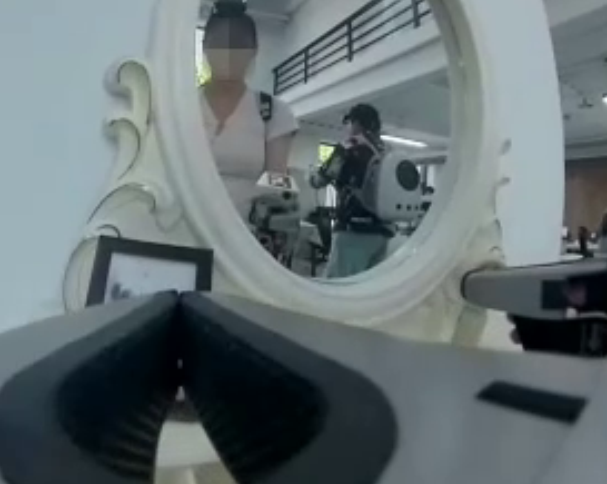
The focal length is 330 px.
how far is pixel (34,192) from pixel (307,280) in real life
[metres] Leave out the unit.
0.333
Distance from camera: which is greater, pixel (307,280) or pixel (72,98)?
pixel (307,280)
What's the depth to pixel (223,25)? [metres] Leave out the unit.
0.332
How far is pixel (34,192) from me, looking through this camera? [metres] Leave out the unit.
0.290
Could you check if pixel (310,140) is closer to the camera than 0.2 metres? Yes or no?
No
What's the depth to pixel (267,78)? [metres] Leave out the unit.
0.380
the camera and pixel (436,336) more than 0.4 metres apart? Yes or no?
Yes
